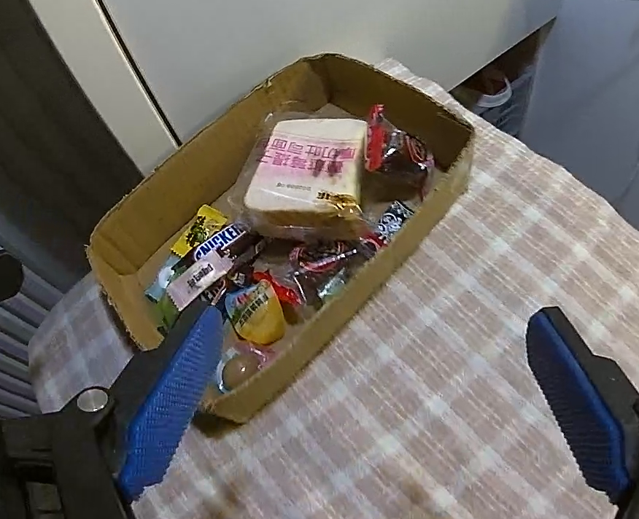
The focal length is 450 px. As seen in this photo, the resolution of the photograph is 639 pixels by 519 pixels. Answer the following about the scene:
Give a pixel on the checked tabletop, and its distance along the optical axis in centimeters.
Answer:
[513,349], 27.3 centimeters

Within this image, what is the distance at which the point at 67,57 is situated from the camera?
23.7cm

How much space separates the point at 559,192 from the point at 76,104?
1.474ft

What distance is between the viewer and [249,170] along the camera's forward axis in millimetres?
318

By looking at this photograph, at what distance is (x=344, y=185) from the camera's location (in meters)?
0.29

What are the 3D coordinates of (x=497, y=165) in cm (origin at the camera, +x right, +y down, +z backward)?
(14.4, -7.4, -33.6)

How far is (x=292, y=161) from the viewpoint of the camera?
1.034 feet

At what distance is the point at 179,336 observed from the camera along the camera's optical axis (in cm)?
10.2

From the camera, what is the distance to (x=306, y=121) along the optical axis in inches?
13.53

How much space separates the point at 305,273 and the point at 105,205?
333 mm

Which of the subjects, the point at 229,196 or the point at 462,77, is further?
the point at 462,77

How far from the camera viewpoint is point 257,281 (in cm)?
31.6

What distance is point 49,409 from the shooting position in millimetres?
312

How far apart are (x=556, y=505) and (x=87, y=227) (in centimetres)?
54.7

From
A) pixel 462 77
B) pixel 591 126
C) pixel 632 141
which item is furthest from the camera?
pixel 591 126

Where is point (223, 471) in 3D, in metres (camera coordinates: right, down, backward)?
(-0.066, 0.143, -0.271)

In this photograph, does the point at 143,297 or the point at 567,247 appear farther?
the point at 143,297

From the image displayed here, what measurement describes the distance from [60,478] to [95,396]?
2.2cm
